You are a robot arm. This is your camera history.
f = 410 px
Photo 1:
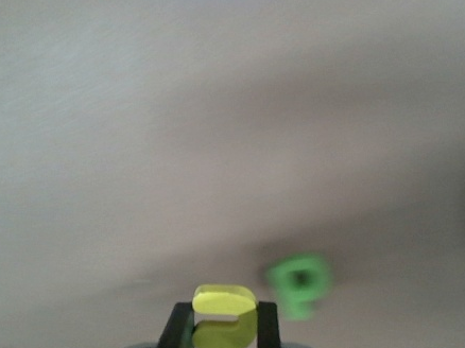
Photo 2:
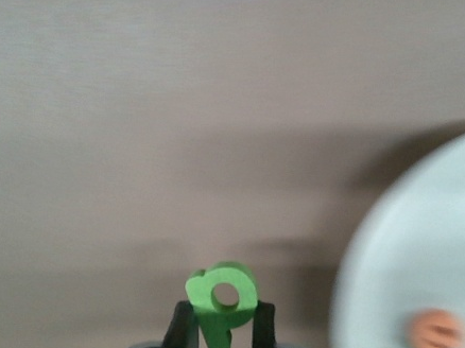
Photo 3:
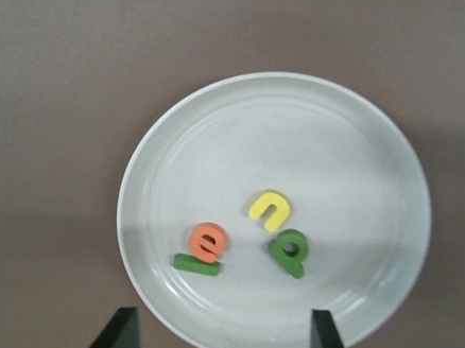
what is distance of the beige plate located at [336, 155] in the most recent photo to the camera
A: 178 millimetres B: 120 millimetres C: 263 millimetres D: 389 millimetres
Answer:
C
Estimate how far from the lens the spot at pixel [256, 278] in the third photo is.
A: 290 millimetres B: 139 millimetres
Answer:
A
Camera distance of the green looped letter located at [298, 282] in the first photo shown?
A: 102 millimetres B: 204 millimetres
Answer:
B
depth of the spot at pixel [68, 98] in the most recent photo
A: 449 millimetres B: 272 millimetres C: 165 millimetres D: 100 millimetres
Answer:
B
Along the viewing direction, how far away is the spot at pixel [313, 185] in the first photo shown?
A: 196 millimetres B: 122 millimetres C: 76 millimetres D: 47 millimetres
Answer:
A
